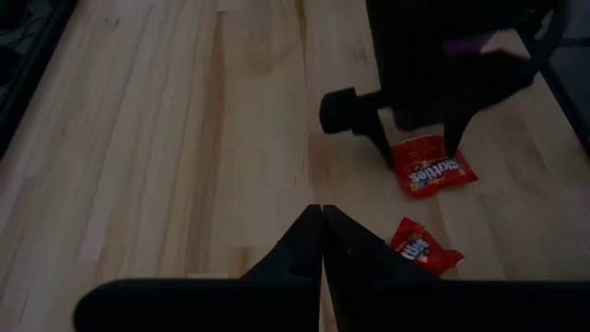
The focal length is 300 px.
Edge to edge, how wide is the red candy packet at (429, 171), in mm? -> 81 millimeters
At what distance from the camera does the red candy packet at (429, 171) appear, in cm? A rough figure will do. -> 34 centimeters
